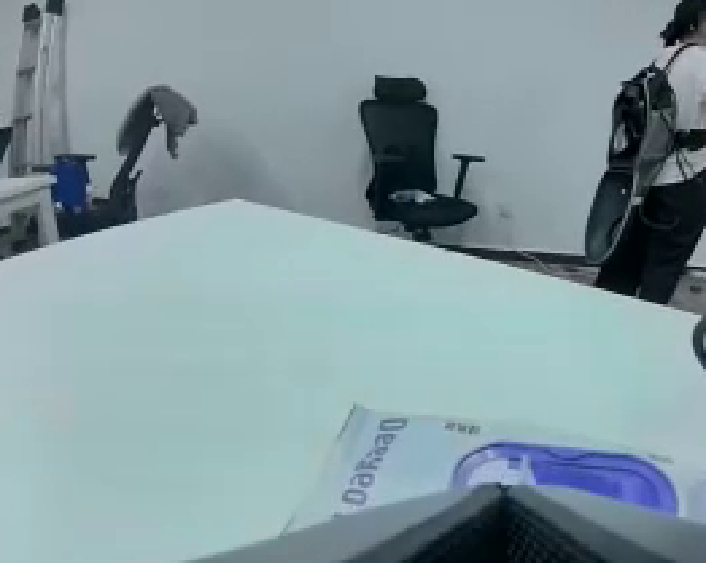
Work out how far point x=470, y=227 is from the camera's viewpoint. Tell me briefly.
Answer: Point x=470, y=227 sits 2.70 m from the camera.
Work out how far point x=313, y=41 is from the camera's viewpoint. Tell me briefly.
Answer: Point x=313, y=41 sits 2.48 m from the camera.
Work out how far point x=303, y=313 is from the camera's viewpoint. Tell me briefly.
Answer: Point x=303, y=313 sits 0.42 m from the camera.
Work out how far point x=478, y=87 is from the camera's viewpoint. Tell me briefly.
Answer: Point x=478, y=87 sits 2.35 m from the camera.
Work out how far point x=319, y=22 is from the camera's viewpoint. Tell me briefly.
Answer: Point x=319, y=22 sits 2.43 m from the camera.
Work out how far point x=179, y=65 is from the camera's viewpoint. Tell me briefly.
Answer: Point x=179, y=65 sits 2.72 m from the camera.
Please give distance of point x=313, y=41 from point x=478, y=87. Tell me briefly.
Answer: The distance of point x=313, y=41 from point x=478, y=87 is about 1.08 m.
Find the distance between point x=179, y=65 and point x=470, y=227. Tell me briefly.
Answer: Point x=470, y=227 lies at a distance from point x=179, y=65 of about 2.29 m.
